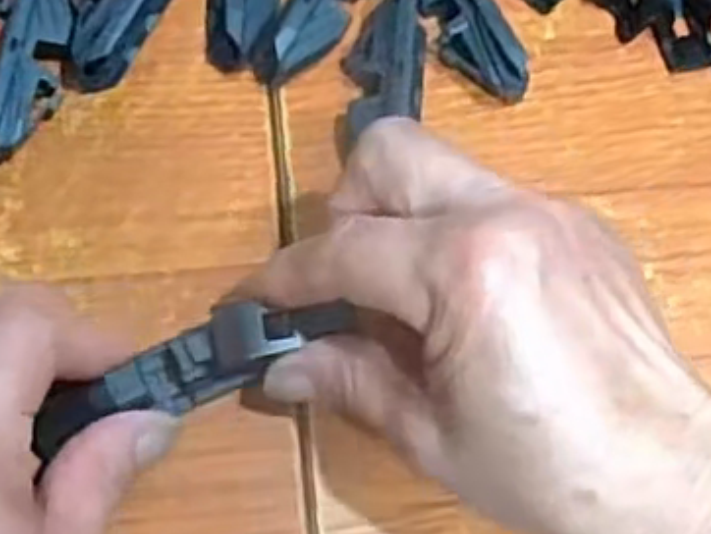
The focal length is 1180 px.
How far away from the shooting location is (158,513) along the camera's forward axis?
34.3 cm

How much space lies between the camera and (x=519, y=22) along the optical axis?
40.9cm

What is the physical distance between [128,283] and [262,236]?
45 millimetres

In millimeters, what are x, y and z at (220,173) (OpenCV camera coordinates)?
(-44, -30, 380)

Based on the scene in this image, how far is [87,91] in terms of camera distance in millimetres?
386

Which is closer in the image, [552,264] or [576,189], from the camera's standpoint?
[552,264]

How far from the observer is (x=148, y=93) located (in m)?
0.388

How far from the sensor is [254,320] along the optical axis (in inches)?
13.15

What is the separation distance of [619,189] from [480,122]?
0.051 m

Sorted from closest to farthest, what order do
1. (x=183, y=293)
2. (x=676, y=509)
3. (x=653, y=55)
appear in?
(x=676, y=509) → (x=183, y=293) → (x=653, y=55)

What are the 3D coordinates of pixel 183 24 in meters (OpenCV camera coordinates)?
(-0.059, -0.083, 0.399)

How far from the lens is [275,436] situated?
0.352 m

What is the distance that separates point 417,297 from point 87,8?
0.171m

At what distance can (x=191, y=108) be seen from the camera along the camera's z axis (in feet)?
1.269

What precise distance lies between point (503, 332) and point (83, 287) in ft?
0.494

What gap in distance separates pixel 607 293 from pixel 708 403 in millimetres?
35

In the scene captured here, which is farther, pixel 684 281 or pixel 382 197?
pixel 684 281

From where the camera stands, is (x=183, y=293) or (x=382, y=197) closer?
(x=382, y=197)

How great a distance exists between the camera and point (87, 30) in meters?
0.380

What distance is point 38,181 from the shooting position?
0.375 meters

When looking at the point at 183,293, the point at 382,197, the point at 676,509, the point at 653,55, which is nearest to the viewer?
the point at 676,509

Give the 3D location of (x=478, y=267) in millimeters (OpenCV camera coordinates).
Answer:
(28, 0, 274)

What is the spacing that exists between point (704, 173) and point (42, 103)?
0.221 metres
